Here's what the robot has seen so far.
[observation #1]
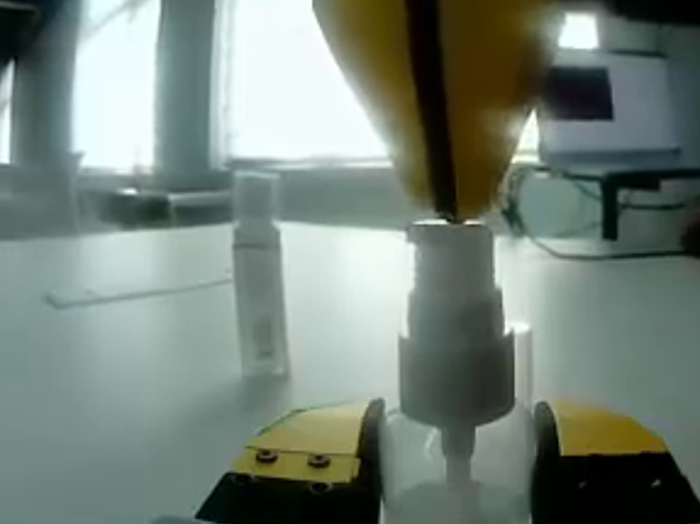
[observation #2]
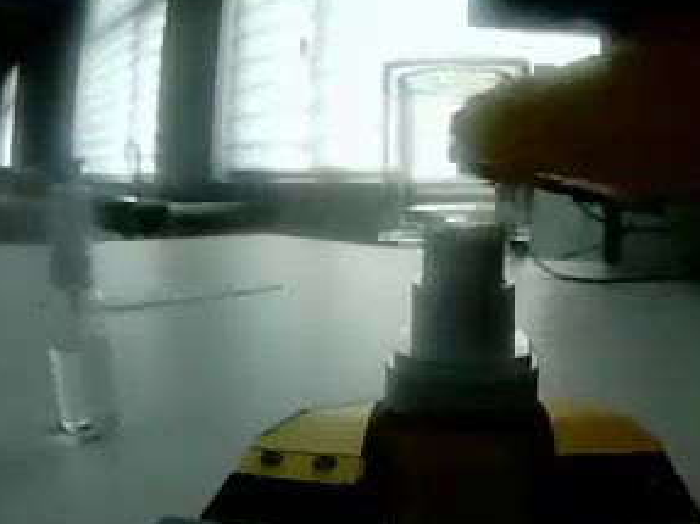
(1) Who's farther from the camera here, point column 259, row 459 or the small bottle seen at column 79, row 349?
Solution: the small bottle seen at column 79, row 349
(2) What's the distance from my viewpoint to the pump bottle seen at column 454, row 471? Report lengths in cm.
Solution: about 8.8 cm
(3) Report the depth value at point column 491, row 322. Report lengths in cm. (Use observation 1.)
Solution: about 8.8 cm
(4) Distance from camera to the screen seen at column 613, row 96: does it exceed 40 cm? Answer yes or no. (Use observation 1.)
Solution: yes
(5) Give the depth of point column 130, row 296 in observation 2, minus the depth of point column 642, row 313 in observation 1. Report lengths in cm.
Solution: 17.1 cm
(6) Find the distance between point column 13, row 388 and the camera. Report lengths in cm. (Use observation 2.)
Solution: about 26.5 cm
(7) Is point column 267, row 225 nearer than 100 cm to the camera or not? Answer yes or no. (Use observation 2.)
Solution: no
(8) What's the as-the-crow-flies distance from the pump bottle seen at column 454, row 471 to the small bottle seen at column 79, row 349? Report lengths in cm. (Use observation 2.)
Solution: about 20.4 cm
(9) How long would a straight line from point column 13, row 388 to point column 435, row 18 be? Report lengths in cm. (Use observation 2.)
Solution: about 156.2 cm
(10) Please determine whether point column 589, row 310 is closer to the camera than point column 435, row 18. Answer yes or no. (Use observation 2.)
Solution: yes
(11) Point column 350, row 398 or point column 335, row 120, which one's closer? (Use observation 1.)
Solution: point column 350, row 398
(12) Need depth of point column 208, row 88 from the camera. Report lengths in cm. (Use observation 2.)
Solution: about 234.5 cm
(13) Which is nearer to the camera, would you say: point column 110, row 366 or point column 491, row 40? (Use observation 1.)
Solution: point column 491, row 40
